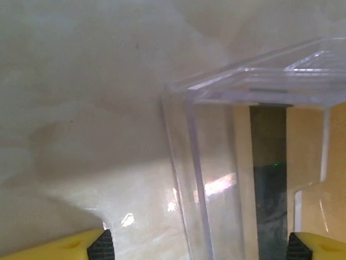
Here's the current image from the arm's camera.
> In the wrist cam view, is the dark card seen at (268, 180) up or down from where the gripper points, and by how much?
Up: 0.8 centimeters.
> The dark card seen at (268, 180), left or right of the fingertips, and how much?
Right: 2.6 centimeters.
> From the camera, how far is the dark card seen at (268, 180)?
11.2 centimeters.
